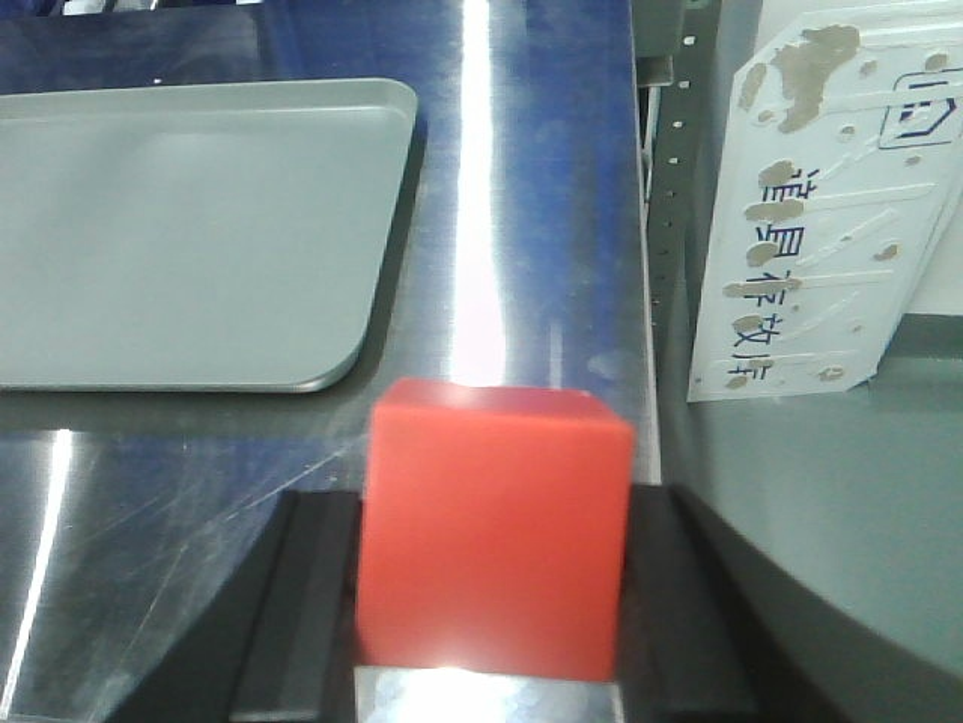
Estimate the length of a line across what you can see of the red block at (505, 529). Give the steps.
Actual span ≈ 3.3 cm
Endpoints: (362, 519), (623, 538)
Span in the image = √((623 - 362)² + (538 - 519)²) = 262 px
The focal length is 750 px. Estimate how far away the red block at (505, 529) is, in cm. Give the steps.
Depth = focal length · actual span / span in the image = 750 · 3.3 / 262 = 9.4 cm
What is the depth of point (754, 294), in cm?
103.0
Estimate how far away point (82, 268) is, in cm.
41.1
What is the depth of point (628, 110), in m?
0.458
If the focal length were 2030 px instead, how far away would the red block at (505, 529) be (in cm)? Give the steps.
Depth = focal length · actual span / span in the image = 2030 · 3.3 / 262 = 25.6 cm
